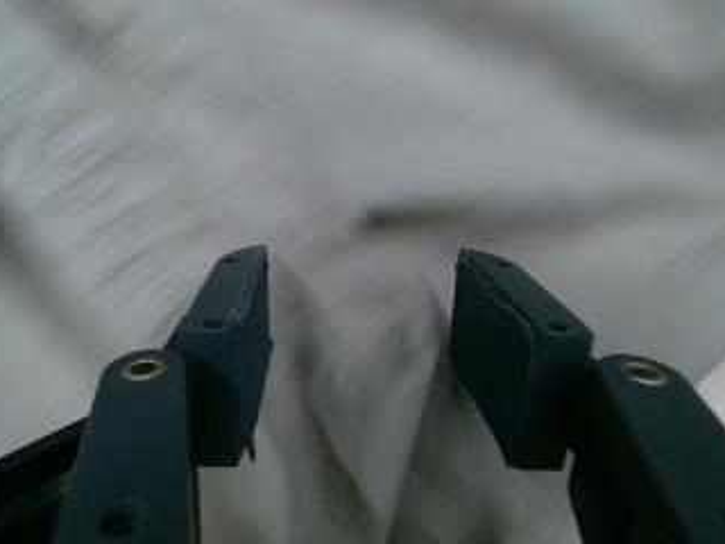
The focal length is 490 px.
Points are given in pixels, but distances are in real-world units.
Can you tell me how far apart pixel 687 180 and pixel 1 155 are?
0.608 ft

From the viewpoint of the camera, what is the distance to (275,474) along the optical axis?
9.7 cm

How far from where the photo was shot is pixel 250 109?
0.475 ft

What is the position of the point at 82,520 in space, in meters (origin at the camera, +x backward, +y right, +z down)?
(-0.044, -0.026, 0.024)

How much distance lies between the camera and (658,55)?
0.481 feet

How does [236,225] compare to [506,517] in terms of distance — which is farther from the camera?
[236,225]

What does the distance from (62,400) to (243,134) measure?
0.276 feet

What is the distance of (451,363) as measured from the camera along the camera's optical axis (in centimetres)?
10.0

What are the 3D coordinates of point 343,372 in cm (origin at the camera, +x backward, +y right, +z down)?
(-10.4, -0.4, 2.1)

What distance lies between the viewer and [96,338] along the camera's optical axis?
11.1cm

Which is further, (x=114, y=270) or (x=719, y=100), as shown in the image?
(x=719, y=100)

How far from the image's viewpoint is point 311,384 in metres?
0.105

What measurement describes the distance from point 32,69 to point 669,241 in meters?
0.191

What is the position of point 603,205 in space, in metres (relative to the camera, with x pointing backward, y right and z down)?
(-0.119, 0.056, -0.016)

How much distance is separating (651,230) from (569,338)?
6.2 centimetres

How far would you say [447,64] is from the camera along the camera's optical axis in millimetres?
147

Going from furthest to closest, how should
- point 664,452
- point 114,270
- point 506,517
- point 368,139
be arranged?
point 368,139
point 114,270
point 506,517
point 664,452

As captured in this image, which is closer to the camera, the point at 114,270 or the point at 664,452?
the point at 664,452

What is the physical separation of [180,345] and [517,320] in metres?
0.050

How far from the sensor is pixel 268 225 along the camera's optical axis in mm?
124

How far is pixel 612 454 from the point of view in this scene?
0.063m

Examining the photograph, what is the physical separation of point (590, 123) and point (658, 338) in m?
0.059

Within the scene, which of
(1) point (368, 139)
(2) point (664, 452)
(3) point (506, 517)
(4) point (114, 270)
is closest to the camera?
(2) point (664, 452)
